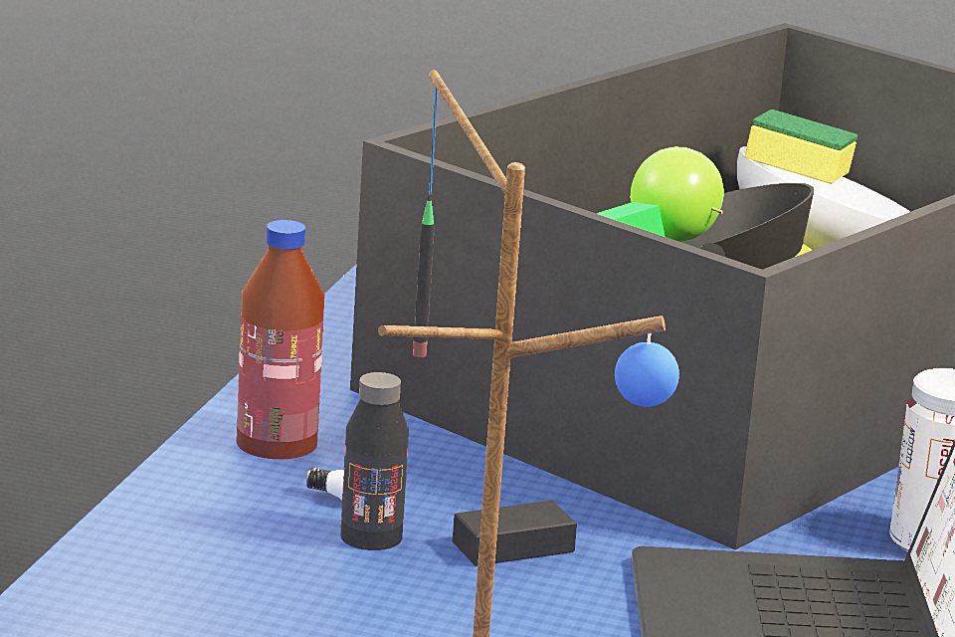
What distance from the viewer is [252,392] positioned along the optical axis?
2.138 meters

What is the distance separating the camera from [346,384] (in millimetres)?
2301

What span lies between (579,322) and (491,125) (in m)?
0.278

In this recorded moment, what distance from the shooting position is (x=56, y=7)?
5.875 metres

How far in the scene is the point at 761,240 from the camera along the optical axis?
2.229 metres

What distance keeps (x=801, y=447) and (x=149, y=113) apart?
328.9 centimetres

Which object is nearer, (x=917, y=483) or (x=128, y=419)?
(x=917, y=483)

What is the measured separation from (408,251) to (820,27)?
13.342 ft

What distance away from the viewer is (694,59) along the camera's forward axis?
2.520 m

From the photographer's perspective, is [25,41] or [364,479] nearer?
[364,479]

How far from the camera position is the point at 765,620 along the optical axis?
1923mm

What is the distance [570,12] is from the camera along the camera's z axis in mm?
6119

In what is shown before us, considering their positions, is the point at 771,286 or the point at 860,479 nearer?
the point at 771,286

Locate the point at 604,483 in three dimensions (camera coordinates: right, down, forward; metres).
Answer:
(0.099, 0.129, 2.126)

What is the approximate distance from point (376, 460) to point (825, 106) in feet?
2.671

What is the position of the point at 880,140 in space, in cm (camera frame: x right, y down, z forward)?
(38.3, -16.9, 258.8)

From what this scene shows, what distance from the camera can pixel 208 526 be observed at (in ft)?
6.671

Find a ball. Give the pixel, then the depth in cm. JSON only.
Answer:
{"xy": [647, 374], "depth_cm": 166.2}
